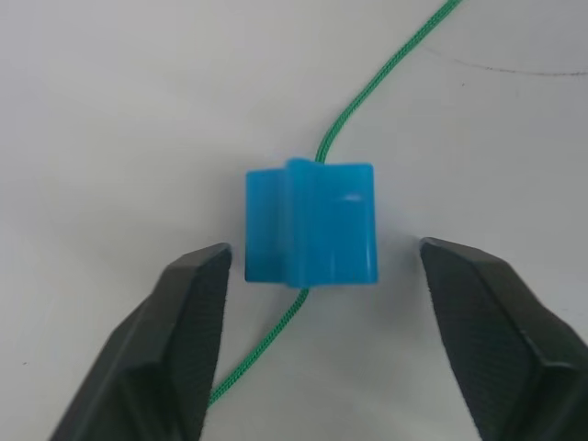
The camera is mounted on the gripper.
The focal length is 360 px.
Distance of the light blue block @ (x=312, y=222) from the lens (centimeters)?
9.0
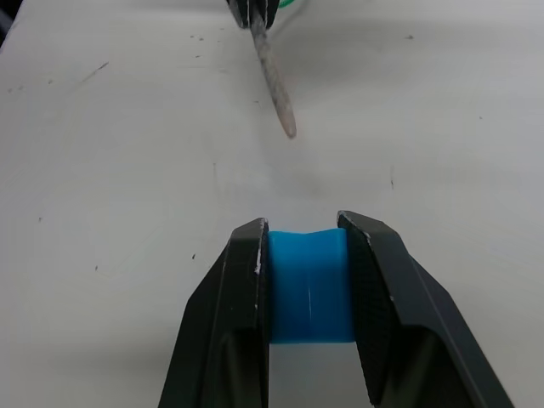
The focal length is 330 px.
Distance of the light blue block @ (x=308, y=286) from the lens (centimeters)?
8.0
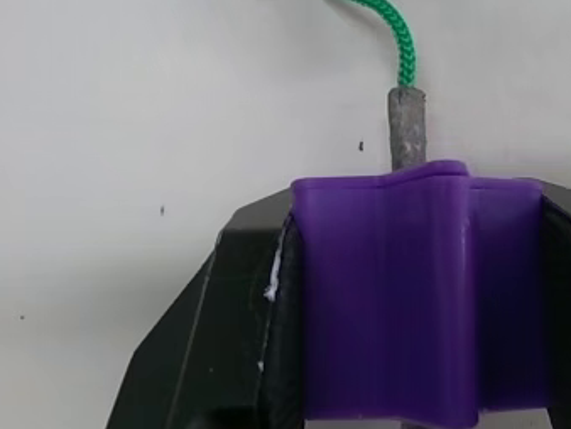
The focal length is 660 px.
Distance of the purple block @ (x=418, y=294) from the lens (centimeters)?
7.6
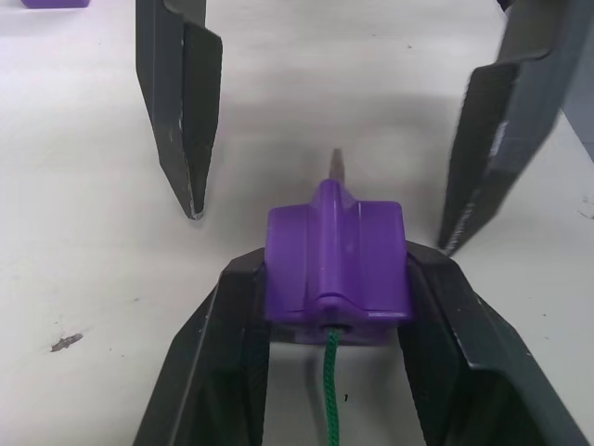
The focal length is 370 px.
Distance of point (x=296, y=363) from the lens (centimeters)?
8.8
